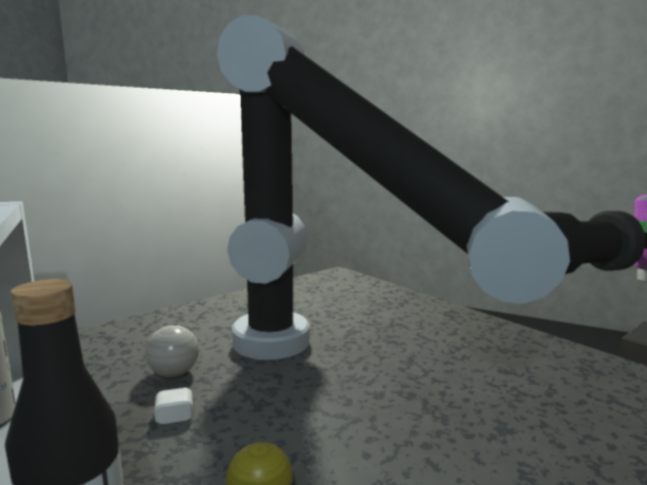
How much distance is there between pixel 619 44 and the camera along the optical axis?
216.4 cm

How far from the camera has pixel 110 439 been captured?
0.309 m

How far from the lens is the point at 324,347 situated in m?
0.733

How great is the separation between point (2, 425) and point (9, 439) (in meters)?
0.281

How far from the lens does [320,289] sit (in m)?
0.996

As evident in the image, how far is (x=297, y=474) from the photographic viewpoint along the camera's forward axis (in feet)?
1.524

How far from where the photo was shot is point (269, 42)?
0.596m

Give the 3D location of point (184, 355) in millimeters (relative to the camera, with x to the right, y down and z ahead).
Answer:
(-176, 144, 622)

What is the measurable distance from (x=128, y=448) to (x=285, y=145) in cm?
40.1

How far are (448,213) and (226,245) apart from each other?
0.811m

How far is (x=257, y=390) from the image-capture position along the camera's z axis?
0.614m

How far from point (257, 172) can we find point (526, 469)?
46.7 cm

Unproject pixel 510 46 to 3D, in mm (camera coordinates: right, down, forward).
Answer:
(916, -957, 2357)

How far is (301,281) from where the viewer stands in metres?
1.047

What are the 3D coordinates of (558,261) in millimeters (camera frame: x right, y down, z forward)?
(212, 18, 428)

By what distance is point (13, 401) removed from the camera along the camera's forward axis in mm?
528
